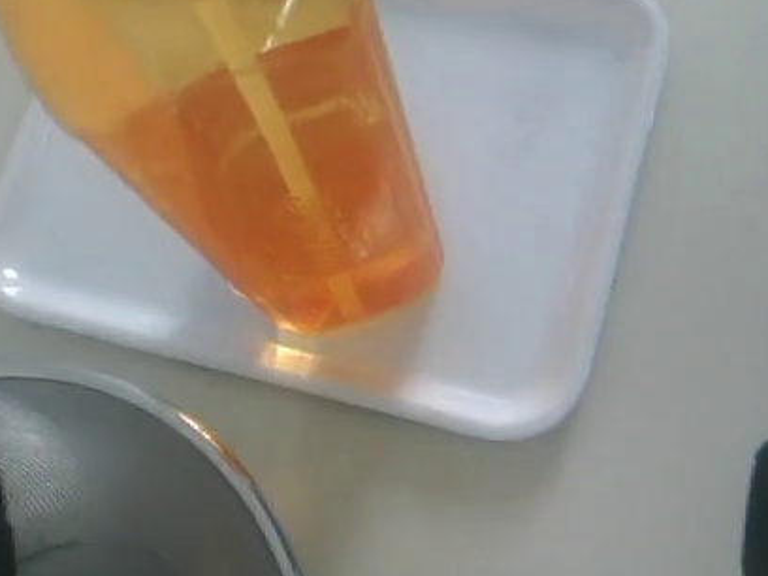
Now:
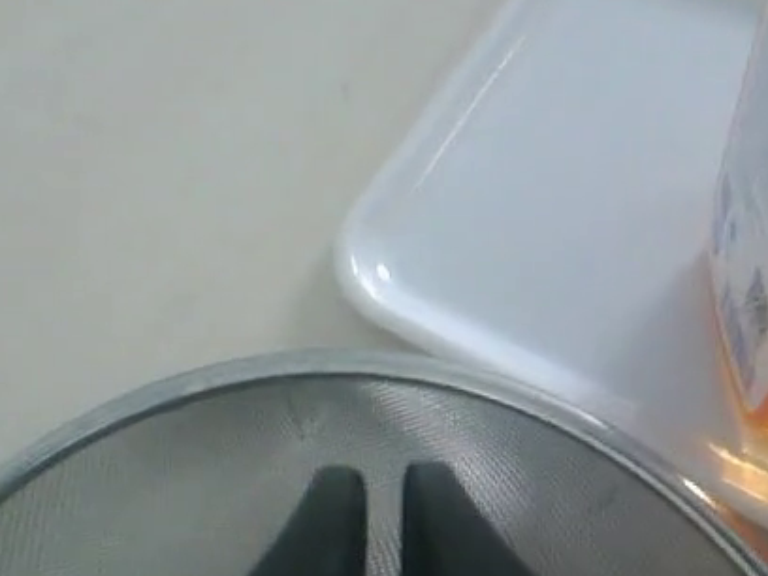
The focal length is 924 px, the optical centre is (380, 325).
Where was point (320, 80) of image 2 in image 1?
out of view
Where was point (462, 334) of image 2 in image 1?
[81, 307]
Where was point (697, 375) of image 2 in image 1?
[244, 293]
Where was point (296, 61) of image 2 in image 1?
out of view
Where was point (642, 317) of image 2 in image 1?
[204, 259]
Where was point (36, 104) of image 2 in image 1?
out of view
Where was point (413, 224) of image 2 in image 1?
[30, 229]
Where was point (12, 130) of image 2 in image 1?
out of view
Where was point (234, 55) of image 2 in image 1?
out of view
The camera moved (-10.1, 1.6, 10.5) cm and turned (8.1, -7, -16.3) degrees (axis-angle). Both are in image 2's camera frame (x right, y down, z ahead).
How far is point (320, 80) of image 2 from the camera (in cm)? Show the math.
In image 1: out of view, so can't triangulate
Estimated depth ≈ 35.0 cm
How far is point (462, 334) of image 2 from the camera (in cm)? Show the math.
In image 1: (81, 307)
Lens distortion: small
Corrected for the turn = (81, 307) rotated by (-8.1, 7, 16.3) degrees = (198, 370)
Disparity in x = 198 − 462 = -264 px
Pixels from centre = 198 − 380 = -182 px
Depth = (focal length × move right − pixels from centre × move ahead) ÷ disparity = (924 × (-10.1) − (-182) × 10.5) ÷ (-264) = (-9332.4 − (-1911)) ÷ (-264) = -7421.4 ÷ (-264) = 28.1 cm
